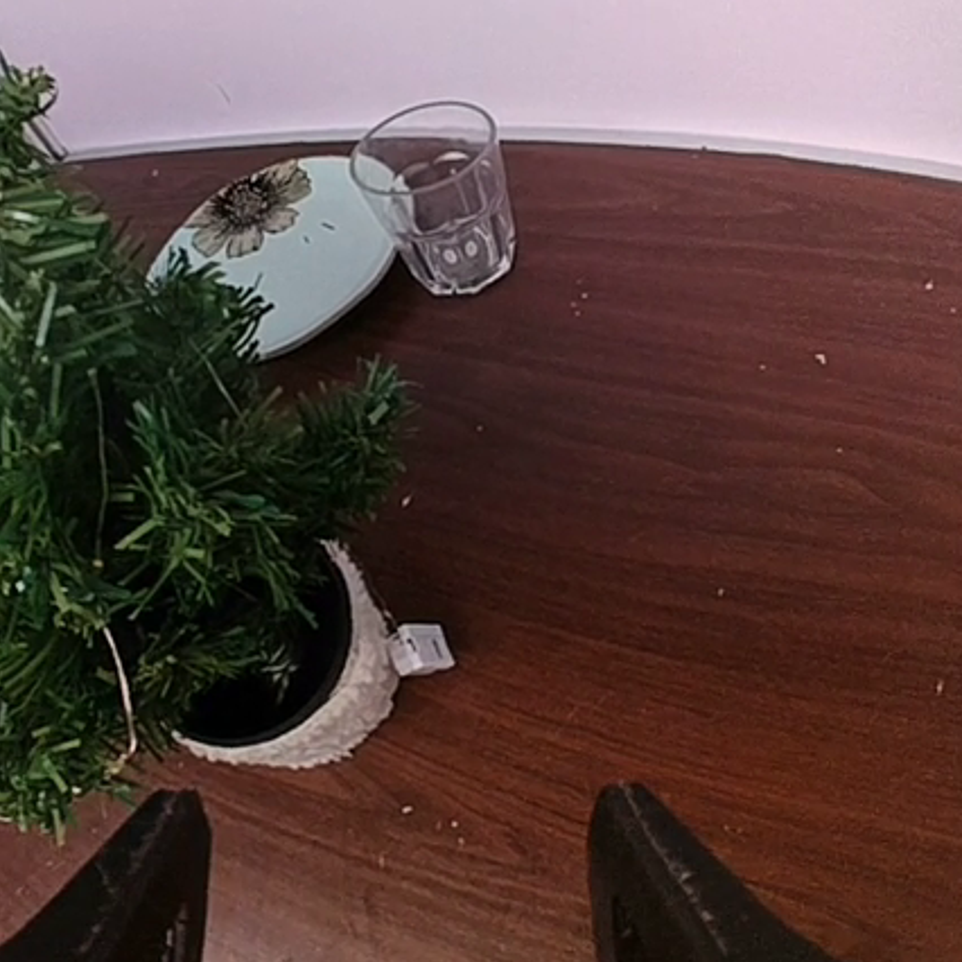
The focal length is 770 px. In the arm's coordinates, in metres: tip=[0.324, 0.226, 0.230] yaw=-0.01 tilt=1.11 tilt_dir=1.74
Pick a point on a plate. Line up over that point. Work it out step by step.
Plate: pixel (319, 269)
Spot straight below the gripper: (587, 886)
Gap right in the picture ≈ -0.117 m
Gap up in the picture ≈ 0.368 m
Picture right, in the arm's axes = (cos(yaw), sin(yaw)) = (cos(-0.01), sin(-0.01)) = (1.000, -0.010)
Picture up, in the arm's axes = (-sin(yaw), cos(yaw)) = (0.010, 1.000)
Move = gap right × picture right + gap up × picture up = -0.117 × (1.000, -0.010) + 0.368 × (0.010, 1.000) = (-0.113, 0.369) m
Target = tip + move = (0.324, 0.226) + (-0.113, 0.369) = (0.211, 0.595) m
Distance to move = √((-0.113)² + 0.369²) = 0.386 m
Lined up already (within 0.02 m)? 0.386 ≥ 0.02, so no
